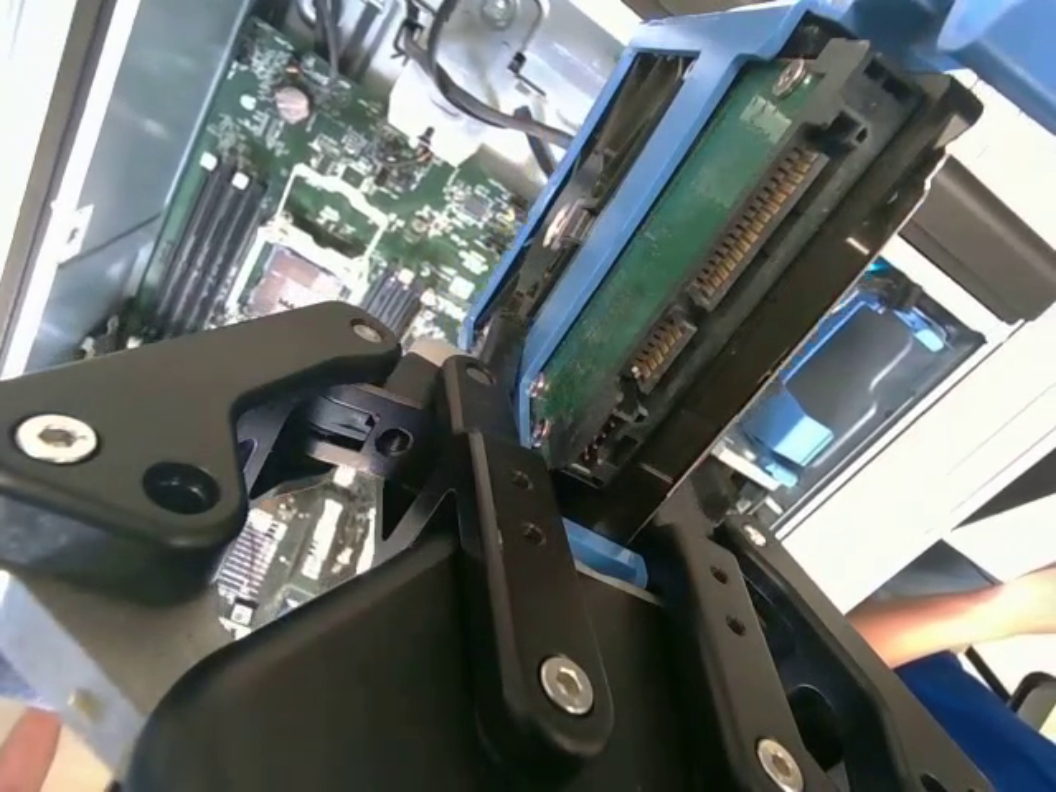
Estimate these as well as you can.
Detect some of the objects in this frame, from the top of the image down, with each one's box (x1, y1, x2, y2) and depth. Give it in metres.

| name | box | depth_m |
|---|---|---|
| blue drive bracket | [460, 0, 1056, 446] | 0.070 |
| green motherboard | [139, 20, 520, 342] | 0.413 |

